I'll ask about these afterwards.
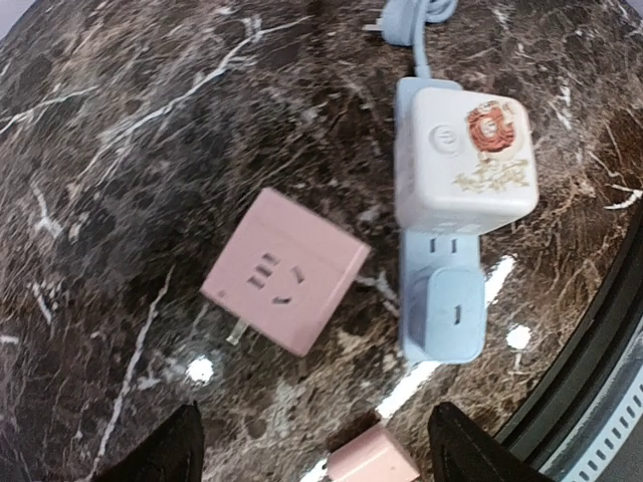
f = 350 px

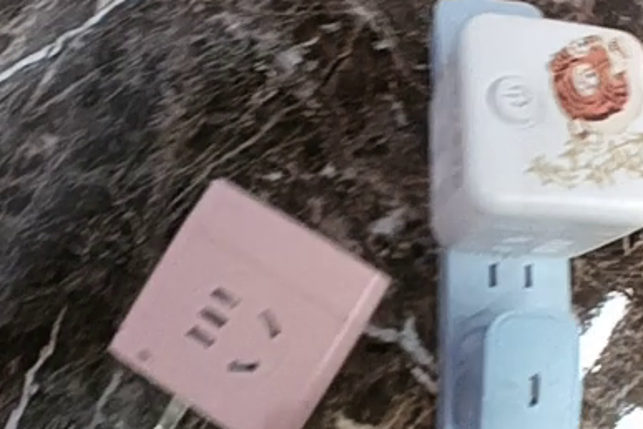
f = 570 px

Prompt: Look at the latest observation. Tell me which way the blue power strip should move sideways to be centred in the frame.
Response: left

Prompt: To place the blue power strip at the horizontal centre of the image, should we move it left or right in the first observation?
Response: left

